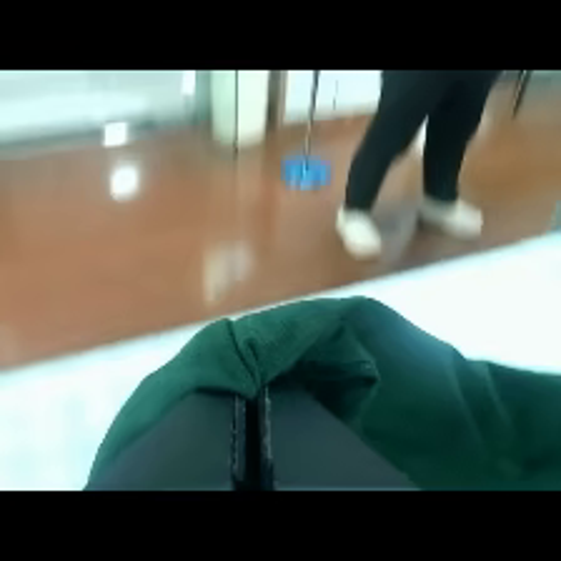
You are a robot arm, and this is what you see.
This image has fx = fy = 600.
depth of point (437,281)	106.5 centimetres
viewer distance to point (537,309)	102.0 centimetres
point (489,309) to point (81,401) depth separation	19.2 centimetres
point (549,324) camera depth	99.1 centimetres
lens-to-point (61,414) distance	81.0 centimetres
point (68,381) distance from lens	84.8 centimetres
